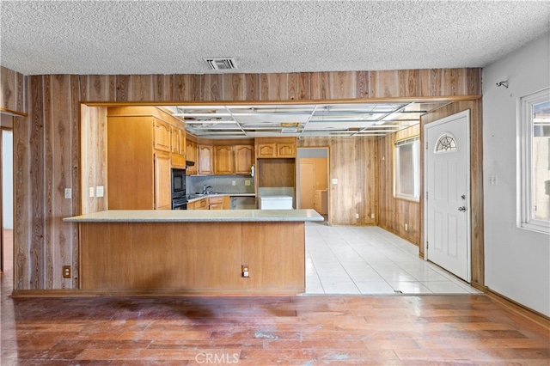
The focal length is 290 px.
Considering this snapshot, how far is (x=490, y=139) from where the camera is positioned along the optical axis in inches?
120

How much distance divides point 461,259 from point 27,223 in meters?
4.98

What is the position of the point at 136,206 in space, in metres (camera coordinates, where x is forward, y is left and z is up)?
(3.97, 1.90, -0.32)

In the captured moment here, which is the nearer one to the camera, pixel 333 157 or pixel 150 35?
pixel 150 35

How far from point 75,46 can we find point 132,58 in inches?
17.6

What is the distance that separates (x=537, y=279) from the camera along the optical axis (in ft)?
8.20

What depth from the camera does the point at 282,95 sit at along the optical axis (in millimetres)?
3131

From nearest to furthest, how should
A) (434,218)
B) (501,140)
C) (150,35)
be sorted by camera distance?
(150,35), (501,140), (434,218)

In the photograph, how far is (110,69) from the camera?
2988 mm

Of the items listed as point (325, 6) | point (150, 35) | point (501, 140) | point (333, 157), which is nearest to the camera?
point (325, 6)

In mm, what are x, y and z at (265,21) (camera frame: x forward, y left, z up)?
(2104, 65, 1166)

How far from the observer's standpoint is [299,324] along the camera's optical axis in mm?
2502

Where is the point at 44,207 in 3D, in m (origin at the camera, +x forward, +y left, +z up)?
(3.17, 2.52, -0.27)

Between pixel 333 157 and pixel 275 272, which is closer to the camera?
pixel 275 272

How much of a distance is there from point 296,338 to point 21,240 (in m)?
3.13

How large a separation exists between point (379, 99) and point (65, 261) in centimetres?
383

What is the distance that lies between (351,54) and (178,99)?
183 cm

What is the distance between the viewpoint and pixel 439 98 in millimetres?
3092

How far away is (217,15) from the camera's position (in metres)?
2.03

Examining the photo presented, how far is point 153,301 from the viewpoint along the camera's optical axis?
3.02 meters

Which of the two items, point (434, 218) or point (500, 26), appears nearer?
point (500, 26)

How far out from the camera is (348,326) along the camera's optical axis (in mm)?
2451

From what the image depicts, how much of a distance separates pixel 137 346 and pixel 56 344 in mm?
652
